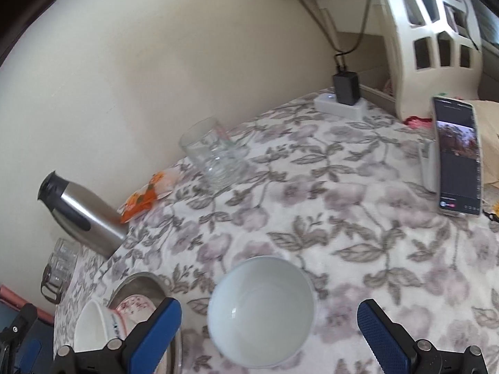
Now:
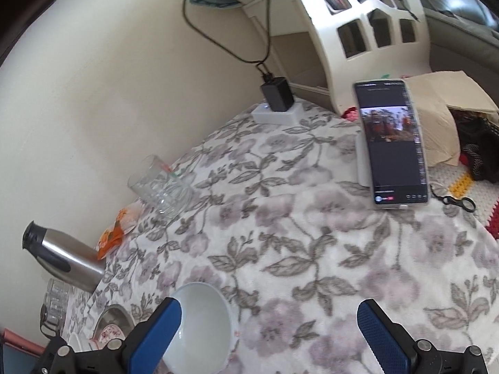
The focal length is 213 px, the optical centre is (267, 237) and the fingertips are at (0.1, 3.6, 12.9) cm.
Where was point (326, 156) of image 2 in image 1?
[392, 156]
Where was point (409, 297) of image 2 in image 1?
[462, 295]
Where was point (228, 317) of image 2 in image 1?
[309, 297]
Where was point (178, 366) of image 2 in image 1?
[228, 348]
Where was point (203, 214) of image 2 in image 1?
[263, 188]
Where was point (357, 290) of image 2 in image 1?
[422, 283]
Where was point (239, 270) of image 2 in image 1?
[306, 251]
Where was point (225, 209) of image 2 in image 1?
[290, 187]
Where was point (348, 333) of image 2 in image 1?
[412, 322]
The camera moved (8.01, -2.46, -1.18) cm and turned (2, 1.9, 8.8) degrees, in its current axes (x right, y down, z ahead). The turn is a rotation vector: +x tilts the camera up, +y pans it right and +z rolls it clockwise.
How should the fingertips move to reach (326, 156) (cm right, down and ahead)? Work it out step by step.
Same point in image 1: (392, 156)
Lens distortion: too large to triangulate
Estimated depth ≈ 30.6 cm
Right of the camera ≈ 9.3 cm
Down from the camera ≈ -12.6 cm
From the fingertips = (right, down, depth) - fingertips = (9.3, -12.6, 30.6) - (0.1, 3.6, 12.9) = (9.2, -16.2, 17.7) cm
Would closing now pinch that exact spot? no
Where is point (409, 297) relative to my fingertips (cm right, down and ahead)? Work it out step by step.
Same point in image 1: (462, 295)
Lens distortion: too large to triangulate
Estimated depth ≈ 17.7 cm
Right of the camera ≈ 14.6 cm
Down from the camera ≈ 6.2 cm
From the fingertips = (right, down, depth) - fingertips = (14.6, 6.2, 17.7) - (0.1, 3.6, 12.9) = (14.5, 2.6, 4.8) cm
Would closing now pinch that exact spot? no
